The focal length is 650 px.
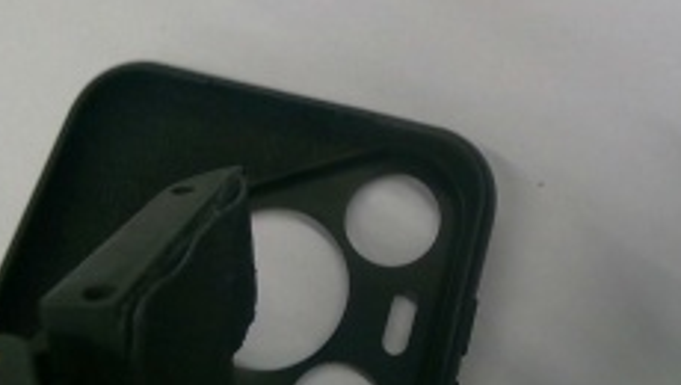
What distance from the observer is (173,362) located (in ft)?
0.234

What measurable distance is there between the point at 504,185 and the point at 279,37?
0.186ft

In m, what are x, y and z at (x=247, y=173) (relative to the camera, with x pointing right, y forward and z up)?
(-0.017, 0.130, 0.004)

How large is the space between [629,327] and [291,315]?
0.203 ft

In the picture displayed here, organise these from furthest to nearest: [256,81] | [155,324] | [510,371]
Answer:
[256,81] > [510,371] > [155,324]

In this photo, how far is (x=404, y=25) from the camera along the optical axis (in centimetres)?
13.5

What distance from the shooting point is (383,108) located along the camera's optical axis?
0.427ft

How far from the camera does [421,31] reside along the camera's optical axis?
5.26 inches

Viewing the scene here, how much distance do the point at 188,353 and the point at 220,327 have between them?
1.0 centimetres

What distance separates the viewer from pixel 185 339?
74 mm

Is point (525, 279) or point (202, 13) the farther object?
point (202, 13)

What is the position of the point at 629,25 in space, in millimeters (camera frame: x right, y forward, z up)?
(61, 127, 35)

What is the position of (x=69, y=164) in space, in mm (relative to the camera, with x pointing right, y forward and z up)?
(-52, 136, 6)

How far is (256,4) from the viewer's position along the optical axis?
141 millimetres

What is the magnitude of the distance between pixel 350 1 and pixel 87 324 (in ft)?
0.312

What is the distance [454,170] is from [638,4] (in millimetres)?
55

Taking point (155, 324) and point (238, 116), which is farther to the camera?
point (238, 116)

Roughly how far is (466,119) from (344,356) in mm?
51

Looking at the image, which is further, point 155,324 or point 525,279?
point 525,279

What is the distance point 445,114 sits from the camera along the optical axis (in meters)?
0.128

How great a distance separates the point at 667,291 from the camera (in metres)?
0.113

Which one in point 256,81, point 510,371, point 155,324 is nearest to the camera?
point 155,324

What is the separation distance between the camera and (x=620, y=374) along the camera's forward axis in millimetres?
111
